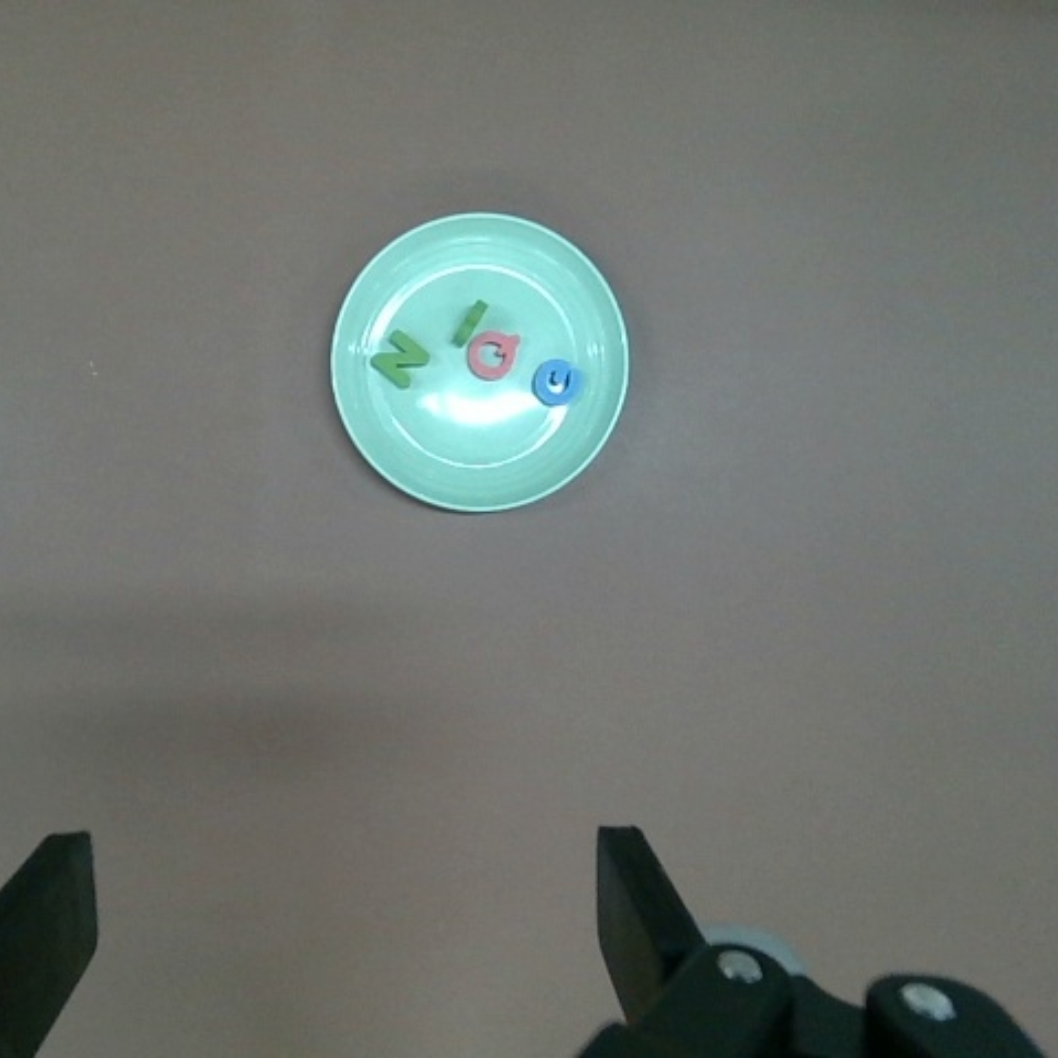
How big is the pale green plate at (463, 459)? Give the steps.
Physical size: about 19.9 cm
Opposite edges: (480, 214), (480, 512)
Apparent size = 512 - 214 = 298 px
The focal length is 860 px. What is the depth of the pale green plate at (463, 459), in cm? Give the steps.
Depth = focal length * physical size / apparent size = 860 * 19.9 / 298 = 57.4 cm
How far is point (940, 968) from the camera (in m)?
0.598
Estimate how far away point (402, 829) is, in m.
0.605
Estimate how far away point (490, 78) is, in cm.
58.3
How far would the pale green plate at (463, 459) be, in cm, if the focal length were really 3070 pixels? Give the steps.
Depth = focal length * physical size / apparent size = 3070 * 19.9 / 298 = 205.0 cm
